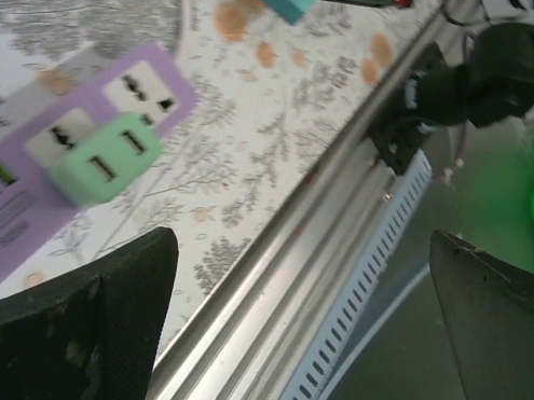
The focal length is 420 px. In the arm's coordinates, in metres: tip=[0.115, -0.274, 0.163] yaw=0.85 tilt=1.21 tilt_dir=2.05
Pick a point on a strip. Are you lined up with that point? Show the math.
Strip: at (22, 194)
Where the gripper would land if lowered straight down: (130, 248)
Gap right in the image: about -0.067 m
Gap up in the image: about 0.023 m
Image right, in the arm's axes = (cos(yaw), sin(yaw)) = (cos(0.85), sin(0.85)) = (0.660, 0.751)
Image up, in the arm's axes = (-sin(yaw), cos(yaw)) = (-0.751, 0.660)
Move = gap right * image right + gap up * image up = -0.067 * (0.660, 0.751) + 0.023 * (-0.751, 0.660) = (-0.061, -0.035) m
New position = tip + move = (0.115, -0.274) + (-0.061, -0.035) = (0.054, -0.309) m
Distance to move = sqrt((-0.061)^2 + (-0.035)^2) = 0.070 m
Lined up (within 0.02 m)? 0.070 >= 0.02, so no
